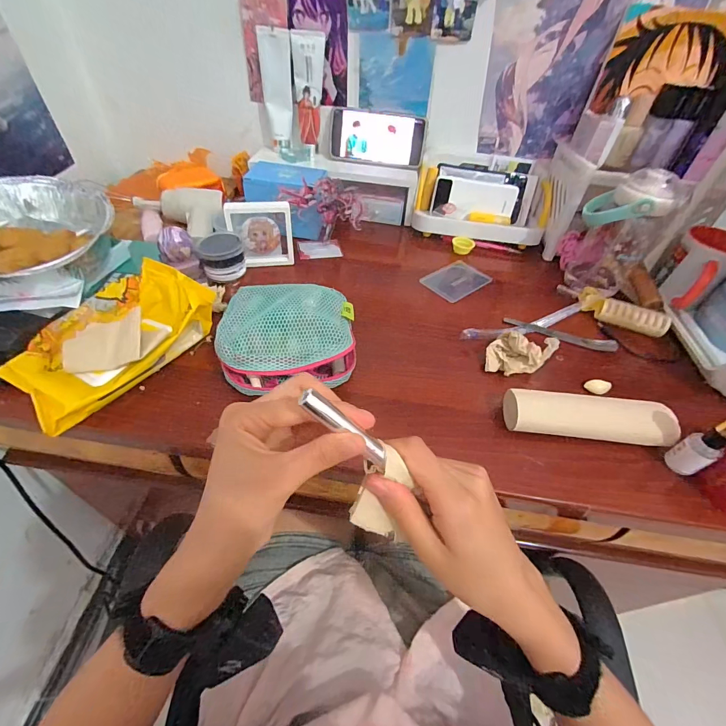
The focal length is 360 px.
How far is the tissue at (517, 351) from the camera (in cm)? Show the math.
Edge pixels: (485, 347), (549, 359)
Actual size across the view ≈ 8.0 cm
Apparent size = √((549 − 485)² + (359 − 347)²) = 65 px
Depth = focal length × actual size ÷ apparent size = 360 × 8.0 ÷ 65 = 44.3 cm
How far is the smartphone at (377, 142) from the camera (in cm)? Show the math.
Edge pixels: (331, 132), (423, 144)
Actual size across the view ≈ 16.4 cm
Apparent size = √((423 − 331)² + (144 − 132)²) = 93 px
Depth = focal length × actual size ÷ apparent size = 360 × 16.4 ÷ 93 = 63.5 cm
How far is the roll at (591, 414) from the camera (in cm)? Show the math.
Edge pixels: (502, 408), (680, 427)
Actual size across the view ≈ 18.8 cm
Apparent size = √((680 − 502)² + (427 − 408)²) = 179 px
Depth = focal length × actual size ÷ apparent size = 360 × 18.8 ÷ 179 = 37.8 cm
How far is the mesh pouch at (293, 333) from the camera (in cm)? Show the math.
Edge pixels: (213, 340), (355, 340)
Actual size across the view ≈ 16.1 cm
Apparent size = 355 − 213 = 142 px
Depth = focal length × actual size ÷ apparent size = 360 × 16.1 ÷ 142 = 40.8 cm
